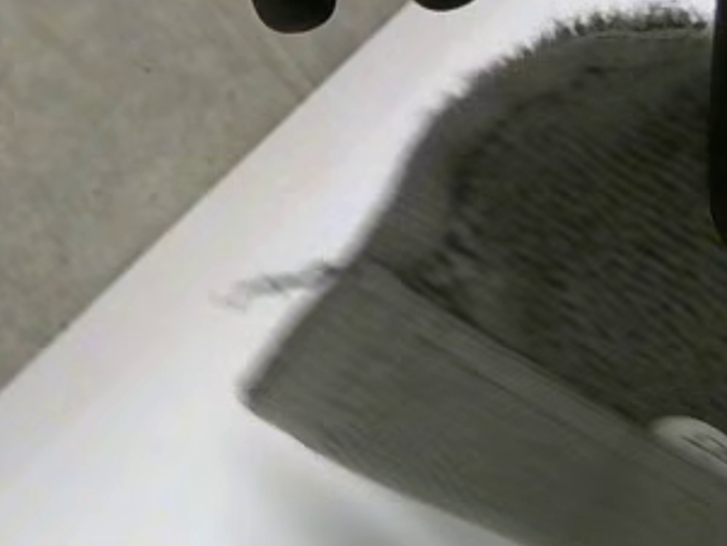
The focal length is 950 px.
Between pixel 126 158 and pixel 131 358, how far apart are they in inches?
7.17

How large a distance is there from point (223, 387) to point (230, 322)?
2.12 inches

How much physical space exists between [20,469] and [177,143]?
24.9cm

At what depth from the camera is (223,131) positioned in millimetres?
647

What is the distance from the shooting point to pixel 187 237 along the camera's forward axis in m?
0.599

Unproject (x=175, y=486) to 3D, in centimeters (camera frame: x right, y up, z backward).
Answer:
(-6.8, -7.7, -36.0)

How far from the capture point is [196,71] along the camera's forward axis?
0.634 metres

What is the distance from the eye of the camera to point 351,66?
657 mm

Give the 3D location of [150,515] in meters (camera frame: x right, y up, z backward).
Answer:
(-0.076, -0.086, -0.353)

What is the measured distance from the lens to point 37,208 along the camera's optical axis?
60.4cm

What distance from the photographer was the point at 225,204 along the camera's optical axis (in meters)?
0.601

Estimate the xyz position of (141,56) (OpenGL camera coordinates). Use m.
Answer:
(-0.146, 0.142, -0.617)

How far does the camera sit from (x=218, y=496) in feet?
1.119

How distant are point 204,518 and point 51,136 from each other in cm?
34.4

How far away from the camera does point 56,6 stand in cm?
58.9

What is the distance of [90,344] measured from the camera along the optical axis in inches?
21.75

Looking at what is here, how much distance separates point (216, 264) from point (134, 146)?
0.478 ft
